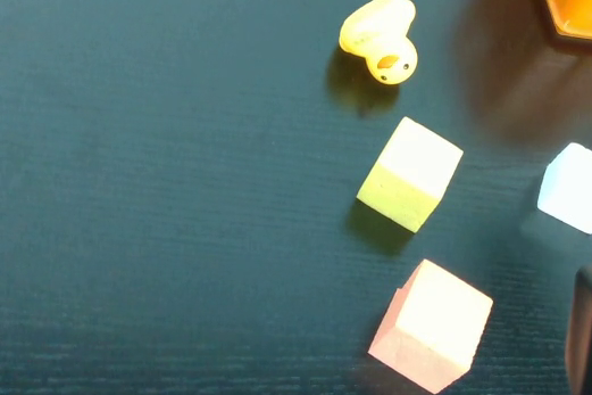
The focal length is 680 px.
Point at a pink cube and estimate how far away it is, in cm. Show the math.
Location: (435, 319)
Edges: (405, 375), (463, 281)
Apparent span = sqrt((463 - 405)^2 + (375 - 281)^2) = 110 px
Physical span: about 5.1 cm
Depth = focal length * physical span / apparent span = 680 * 5.1 / 110 = 31.5 cm
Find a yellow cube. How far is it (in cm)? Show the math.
Location: (405, 186)
Edges: (386, 216), (436, 134)
Apparent span = sqrt((436 - 386)^2 + (216 - 134)^2) = 96 px
Physical span: about 5.0 cm
Depth = focal length * physical span / apparent span = 680 * 5.0 / 96 = 35.4 cm
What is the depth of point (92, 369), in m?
0.279
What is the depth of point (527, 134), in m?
0.429
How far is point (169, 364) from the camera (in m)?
0.289
